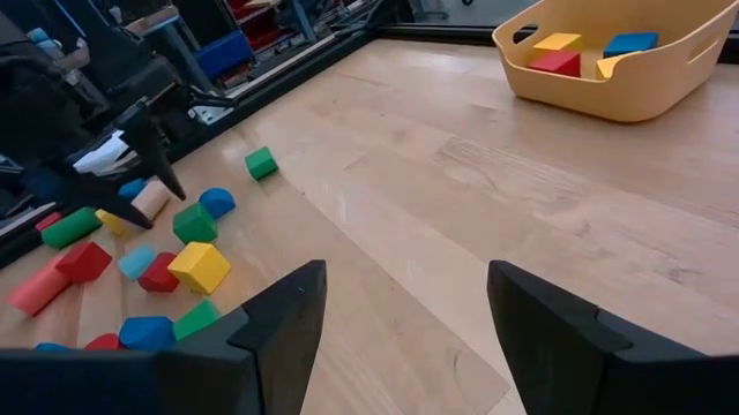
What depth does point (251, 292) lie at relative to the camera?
29.1 cm

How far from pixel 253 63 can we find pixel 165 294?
3569mm

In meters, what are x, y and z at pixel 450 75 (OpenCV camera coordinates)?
(0.095, -0.160, 0.450)

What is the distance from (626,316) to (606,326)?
14.1 cm

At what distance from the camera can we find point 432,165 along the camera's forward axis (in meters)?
0.328

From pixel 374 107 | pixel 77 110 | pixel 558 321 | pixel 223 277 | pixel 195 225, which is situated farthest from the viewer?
pixel 374 107

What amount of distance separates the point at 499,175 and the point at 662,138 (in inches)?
4.25

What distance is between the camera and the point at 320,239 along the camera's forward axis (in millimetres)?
308

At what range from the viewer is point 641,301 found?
0.182 m

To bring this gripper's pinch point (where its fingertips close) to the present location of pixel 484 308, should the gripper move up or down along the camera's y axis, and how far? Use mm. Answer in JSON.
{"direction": "down", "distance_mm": 37}

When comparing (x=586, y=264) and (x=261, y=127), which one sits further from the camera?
(x=261, y=127)

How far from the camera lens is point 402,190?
1.038 ft

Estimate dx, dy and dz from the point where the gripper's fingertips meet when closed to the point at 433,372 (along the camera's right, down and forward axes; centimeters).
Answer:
(2.2, 6.6, 8.4)

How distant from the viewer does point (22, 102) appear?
23.1 centimetres

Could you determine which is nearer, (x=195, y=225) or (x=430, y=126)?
(x=195, y=225)

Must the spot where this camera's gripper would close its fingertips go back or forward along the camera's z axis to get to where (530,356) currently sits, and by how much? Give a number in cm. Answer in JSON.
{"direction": "back", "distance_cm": 2.7}

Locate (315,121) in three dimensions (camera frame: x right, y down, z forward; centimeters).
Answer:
(-7.3, -11.5, 49.5)

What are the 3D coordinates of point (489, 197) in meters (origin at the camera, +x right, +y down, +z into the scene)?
(0.086, -0.008, 0.274)

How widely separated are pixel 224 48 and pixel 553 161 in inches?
142.20

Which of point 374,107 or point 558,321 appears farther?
point 374,107

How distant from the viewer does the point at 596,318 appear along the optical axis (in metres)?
0.070

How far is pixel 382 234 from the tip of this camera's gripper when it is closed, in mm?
176

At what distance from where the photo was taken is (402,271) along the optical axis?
25.2 centimetres

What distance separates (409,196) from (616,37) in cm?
22.2

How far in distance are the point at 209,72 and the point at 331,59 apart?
308.3cm

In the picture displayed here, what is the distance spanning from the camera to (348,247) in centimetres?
28.9

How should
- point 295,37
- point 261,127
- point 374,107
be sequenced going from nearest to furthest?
point 374,107 → point 261,127 → point 295,37
